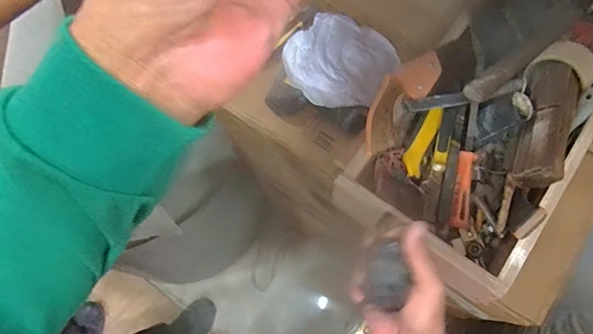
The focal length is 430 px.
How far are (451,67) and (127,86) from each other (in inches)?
21.02

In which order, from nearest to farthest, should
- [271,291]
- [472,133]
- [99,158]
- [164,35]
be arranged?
[164,35] < [99,158] < [472,133] < [271,291]

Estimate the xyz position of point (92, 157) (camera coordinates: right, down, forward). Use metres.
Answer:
(-0.087, -0.004, 0.194)

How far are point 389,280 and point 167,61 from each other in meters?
0.317

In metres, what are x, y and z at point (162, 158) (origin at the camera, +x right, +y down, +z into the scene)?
(-0.061, -0.004, 0.206)

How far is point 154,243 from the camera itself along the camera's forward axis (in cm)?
143.9

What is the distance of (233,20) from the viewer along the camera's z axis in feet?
0.619

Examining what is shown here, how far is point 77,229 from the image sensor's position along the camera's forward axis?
218 mm

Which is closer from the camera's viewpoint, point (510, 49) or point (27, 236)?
point (27, 236)

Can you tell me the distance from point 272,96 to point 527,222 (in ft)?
1.357

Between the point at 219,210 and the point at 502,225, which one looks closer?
the point at 502,225

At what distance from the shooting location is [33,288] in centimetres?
23.7

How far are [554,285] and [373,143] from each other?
35.2cm

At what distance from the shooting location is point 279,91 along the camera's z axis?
0.691 metres

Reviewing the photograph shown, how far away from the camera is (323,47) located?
2.190 feet

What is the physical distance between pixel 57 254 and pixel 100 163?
0.065 metres

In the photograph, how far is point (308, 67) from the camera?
0.668 meters

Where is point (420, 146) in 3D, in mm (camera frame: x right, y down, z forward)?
(181, -30, 608)

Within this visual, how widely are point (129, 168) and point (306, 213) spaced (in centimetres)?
90.9

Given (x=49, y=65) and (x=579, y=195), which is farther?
(x=579, y=195)

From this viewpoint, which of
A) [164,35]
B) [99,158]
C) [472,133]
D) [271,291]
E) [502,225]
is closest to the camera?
[164,35]

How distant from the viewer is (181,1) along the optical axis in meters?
0.161

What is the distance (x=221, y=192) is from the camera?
1.471 m
